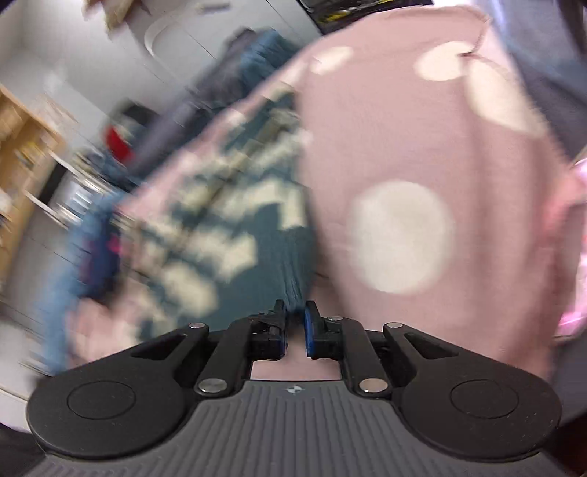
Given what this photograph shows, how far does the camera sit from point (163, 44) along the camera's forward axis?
53.35 inches

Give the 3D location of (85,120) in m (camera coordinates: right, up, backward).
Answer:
(-2.235, 1.264, -2.056)

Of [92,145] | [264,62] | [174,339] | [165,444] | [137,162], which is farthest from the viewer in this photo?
[92,145]

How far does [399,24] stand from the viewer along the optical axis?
0.266 m

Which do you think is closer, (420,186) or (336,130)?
(420,186)

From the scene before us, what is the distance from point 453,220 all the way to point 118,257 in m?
0.693

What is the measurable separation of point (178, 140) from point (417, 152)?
1.269 meters

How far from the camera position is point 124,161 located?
1.771 metres

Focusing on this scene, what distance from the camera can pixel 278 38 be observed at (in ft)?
3.416

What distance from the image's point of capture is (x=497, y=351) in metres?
0.097

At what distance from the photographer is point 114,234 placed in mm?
612

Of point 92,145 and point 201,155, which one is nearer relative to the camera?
point 201,155

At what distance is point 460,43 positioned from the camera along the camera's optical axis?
0.184 meters

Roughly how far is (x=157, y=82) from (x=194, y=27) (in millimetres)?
675

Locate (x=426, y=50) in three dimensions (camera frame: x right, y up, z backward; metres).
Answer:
(0.139, 0.200, -0.212)

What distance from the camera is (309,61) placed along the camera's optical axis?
456 millimetres

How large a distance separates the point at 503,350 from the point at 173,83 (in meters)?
2.265

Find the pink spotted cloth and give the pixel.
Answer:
[422,154]
